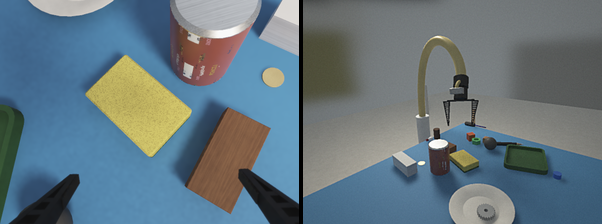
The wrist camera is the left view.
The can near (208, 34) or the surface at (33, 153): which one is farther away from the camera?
surface at (33, 153)
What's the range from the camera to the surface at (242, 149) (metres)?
0.220
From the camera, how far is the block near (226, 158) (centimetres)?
22.0
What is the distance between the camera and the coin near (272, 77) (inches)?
10.3
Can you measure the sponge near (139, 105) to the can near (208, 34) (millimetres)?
109
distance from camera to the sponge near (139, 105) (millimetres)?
244
